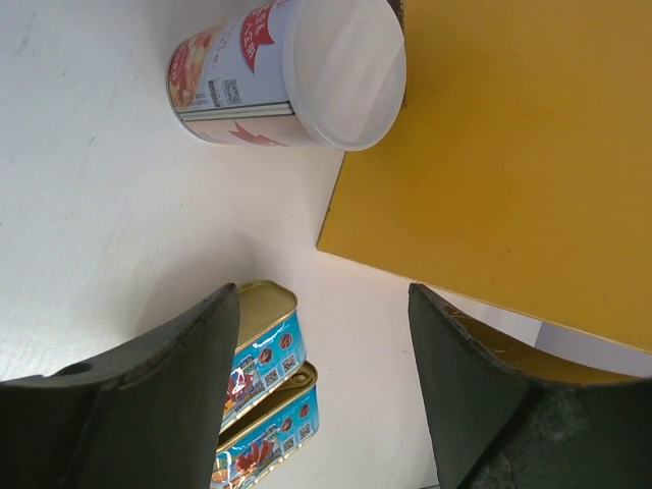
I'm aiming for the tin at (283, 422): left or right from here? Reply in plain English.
Left!

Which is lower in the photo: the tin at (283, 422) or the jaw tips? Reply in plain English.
The tin at (283, 422) is lower in the photo.

